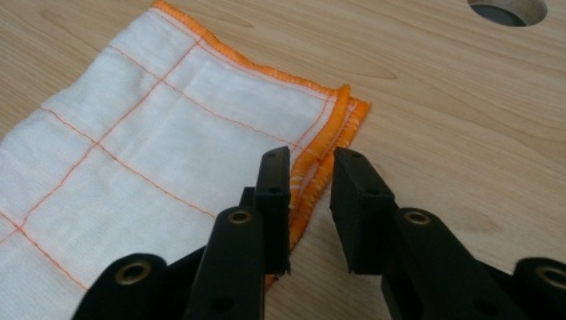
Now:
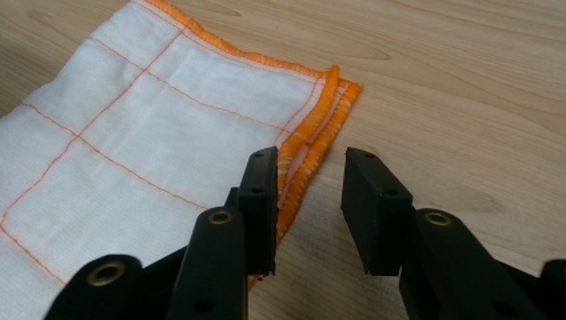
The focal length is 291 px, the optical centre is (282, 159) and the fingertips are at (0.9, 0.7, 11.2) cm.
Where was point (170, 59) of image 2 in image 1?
[186, 69]
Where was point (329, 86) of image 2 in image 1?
[339, 104]
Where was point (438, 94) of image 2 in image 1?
[441, 115]
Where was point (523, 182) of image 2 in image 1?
[518, 204]
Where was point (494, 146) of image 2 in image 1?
[492, 168]
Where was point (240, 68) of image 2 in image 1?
[254, 82]
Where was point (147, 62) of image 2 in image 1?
[164, 71]
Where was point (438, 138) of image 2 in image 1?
[440, 158]
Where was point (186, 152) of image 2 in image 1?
[202, 164]
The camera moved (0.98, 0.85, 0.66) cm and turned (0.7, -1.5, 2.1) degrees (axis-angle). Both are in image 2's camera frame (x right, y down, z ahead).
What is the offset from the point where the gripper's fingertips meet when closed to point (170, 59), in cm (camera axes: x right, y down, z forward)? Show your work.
Same point in image 1: (186, 69)
Lens distortion: small
Corrected for the turn = (186, 69) rotated by (-0.7, 1.5, -2.1) degrees = (192, 77)
Parallax in x = 192 - 170 = 22 px
Pixels from centre = 192 - 282 = -90 px
Depth = (focal length * move right - pixels from centre * move ahead) / parallax = (291 * 0.98 - (-90) * 0.66) / 22 = (285.18 - (-59.4)) / 22 = 344.58 / 22 = 15.7 cm
Right of the camera = (x - centre x) * depth / focal length = (170 - 282) * 15.7 / 291 = -6.0 cm
Down from the camera = (y - centre y) * depth / focal length = (59 - 159) * 15.7 / 291 = -5.4 cm
Offset = (right, down, depth) - fingertips = (-6.0, -5.4, 15.7) - (0.9, 0.7, 11.2) = (-6.9, -6.1, 4.5) cm
Is that point where the fingertips would close? no
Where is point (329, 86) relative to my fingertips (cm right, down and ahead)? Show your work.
Same point in image 1: (339, 104)
Lens distortion: small
Corrected for the turn = (339, 104) rotated by (-0.7, 1.5, -2.1) degrees = (345, 105)
Parallax in y = 105 - 86 = 19 px
Pixels from centre = 105 - 159 = -54 px
Depth = (focal length * move down - pixels from centre * move ahead) / parallax = (291 * 0.85 - (-54) * 0.66) / 19 = (247.35 - (-35.64)) / 19 = 282.99 / 19 = 14.9 cm
Right of the camera = (x - centre x) * depth / focal length = (329 - 282) * 14.9 / 291 = 2.4 cm
Down from the camera = (y - centre y) * depth / focal length = (86 - 159) * 14.9 / 291 = -3.7 cm
Offset = (right, down, depth) - fingertips = (2.4, -3.7, 14.9) - (0.9, 0.7, 11.2) = (1.5, -4.4, 3.7) cm
Is that point where the fingertips would close? no
